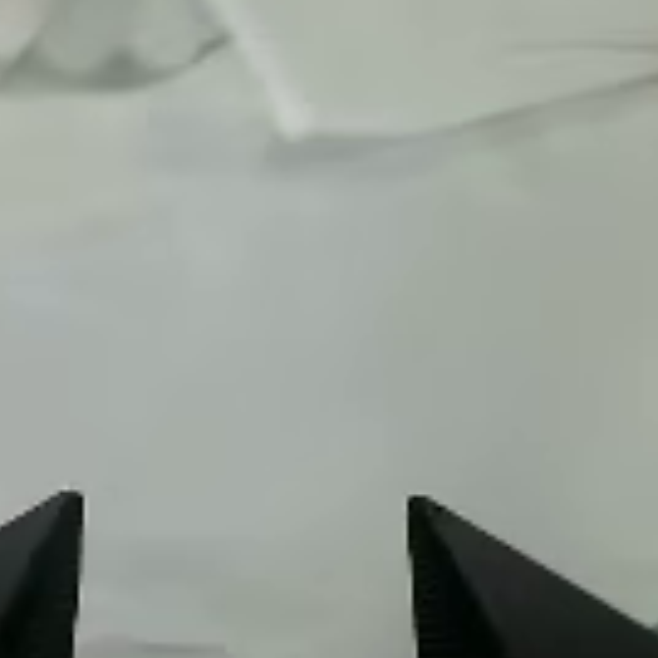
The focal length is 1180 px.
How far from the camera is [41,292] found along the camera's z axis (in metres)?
0.25

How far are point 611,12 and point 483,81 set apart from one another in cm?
4.0

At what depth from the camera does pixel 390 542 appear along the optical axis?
35.0 centimetres

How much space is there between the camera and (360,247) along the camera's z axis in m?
0.29

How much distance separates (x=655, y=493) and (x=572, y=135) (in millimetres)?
161

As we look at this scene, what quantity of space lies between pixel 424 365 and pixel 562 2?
0.326 feet

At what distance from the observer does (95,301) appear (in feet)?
0.84

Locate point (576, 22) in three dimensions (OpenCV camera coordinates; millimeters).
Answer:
(61, -75, 295)

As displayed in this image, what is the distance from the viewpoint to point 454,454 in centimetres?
34.7

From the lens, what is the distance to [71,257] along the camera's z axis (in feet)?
0.81

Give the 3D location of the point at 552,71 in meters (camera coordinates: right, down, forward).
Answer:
(0.055, -0.064, 0.298)

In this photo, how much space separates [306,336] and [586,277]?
95mm

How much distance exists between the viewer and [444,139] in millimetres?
289

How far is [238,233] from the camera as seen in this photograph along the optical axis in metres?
0.27

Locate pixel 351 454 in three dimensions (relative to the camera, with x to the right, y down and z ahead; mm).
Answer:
(6, 34, 323)

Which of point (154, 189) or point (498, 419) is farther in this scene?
point (498, 419)

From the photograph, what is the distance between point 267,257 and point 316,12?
0.06 metres

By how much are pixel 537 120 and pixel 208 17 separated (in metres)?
0.10

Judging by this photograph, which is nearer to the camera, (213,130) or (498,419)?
(213,130)

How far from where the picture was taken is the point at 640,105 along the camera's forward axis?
1.055ft
